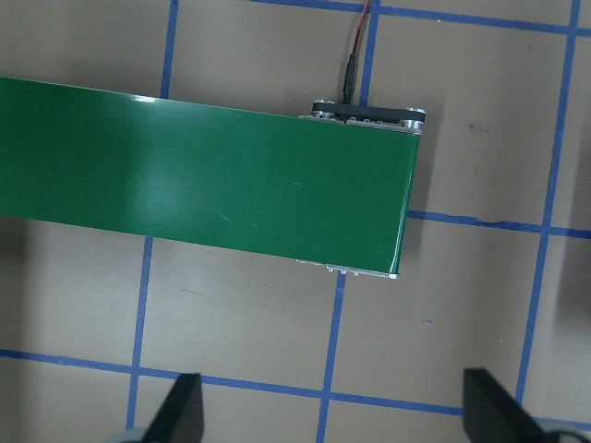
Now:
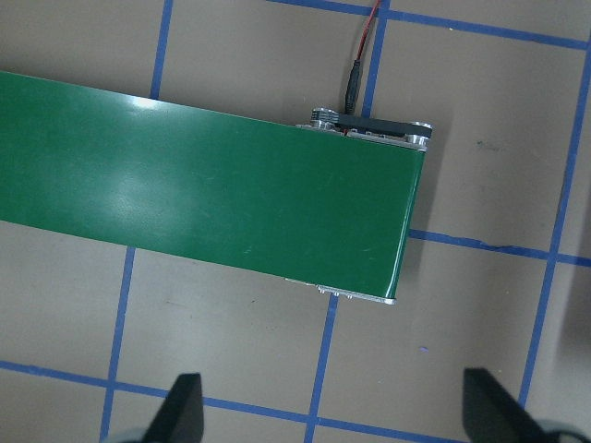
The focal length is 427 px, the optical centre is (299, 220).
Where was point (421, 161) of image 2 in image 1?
[416, 144]
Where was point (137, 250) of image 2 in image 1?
[154, 241]
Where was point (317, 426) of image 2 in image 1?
[331, 401]
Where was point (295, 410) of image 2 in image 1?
[310, 386]
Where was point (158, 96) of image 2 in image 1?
[168, 95]
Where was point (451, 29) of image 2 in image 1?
[439, 20]
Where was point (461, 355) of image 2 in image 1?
[464, 327]
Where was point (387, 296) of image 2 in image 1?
[391, 272]
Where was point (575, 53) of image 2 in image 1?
[557, 37]
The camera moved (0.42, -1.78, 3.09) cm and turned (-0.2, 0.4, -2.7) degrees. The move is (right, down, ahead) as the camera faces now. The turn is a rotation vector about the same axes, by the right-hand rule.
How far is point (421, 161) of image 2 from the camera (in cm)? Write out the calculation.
Match in image 1: (416, 144)
Lens distortion: small
Without the rotation = (416, 144) rotated by (0.2, -0.4, 2.7) degrees = (416, 148)
Shift in y = 148 - 161 = -13 px
Pixels from centre = 148 - 220 = -72 px
Depth = (focal length * move down - pixels from centre * move ahead) / shift = (427 * (-1.78) - (-72) * 3.09) / (-13) = (-760.06 - (-222.48)) / (-13) = -537.58 / (-13) = 41.4 cm
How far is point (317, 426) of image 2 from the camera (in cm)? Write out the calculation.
Match in image 1: (331, 401)
Lens distortion: small
Without the rotation = (331, 401) rotated by (0.2, -0.4, 2.7) degrees = (319, 400)
Shift in y = 400 - 426 = -26 px
Pixels from centre = 400 - 220 = 180 px
Depth = (focal length * move down - pixels from centre * move ahead) / shift = (427 * (-1.78) - 180 * 3.09) / (-26) = (-760.06 - 556.2) / (-26) = -1316.26 / (-26) = 50.6 cm
